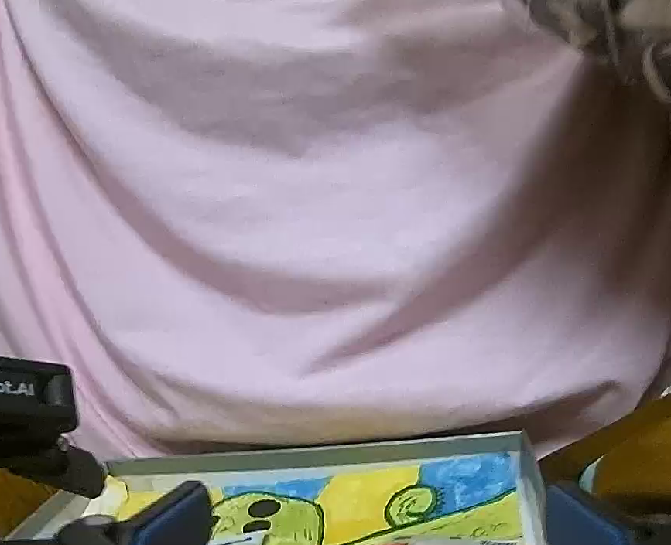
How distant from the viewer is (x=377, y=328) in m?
0.417

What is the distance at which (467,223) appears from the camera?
41.7cm

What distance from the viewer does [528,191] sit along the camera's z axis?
1.370 ft

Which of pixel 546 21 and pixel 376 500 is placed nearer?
pixel 546 21

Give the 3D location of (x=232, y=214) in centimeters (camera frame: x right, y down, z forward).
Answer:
(-8.5, -4.9, 46.9)

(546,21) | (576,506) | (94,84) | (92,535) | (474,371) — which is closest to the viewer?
(92,535)

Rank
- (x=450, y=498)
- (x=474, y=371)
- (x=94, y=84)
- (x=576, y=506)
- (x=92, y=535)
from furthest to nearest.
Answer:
(x=94, y=84) → (x=474, y=371) → (x=450, y=498) → (x=576, y=506) → (x=92, y=535)

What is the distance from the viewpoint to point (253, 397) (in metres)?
0.410

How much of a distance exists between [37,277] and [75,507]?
21.6 centimetres

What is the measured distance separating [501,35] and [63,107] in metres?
0.417

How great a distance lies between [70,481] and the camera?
180mm

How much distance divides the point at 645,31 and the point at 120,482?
50.0 cm

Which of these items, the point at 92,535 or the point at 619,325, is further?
the point at 619,325

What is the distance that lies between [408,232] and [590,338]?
156 millimetres

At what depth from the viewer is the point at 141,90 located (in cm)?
50.7

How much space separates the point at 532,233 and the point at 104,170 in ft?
1.259

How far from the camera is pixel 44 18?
1.773 ft

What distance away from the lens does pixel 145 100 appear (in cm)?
50.7

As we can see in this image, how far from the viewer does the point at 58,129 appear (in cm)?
54.0

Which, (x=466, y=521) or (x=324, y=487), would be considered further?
(x=324, y=487)

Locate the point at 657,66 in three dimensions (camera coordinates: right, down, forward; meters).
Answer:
(0.182, -0.126, 0.281)

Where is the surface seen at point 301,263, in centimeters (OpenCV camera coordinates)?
(-2.6, -0.7, 43.9)

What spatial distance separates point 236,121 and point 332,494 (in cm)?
31.9
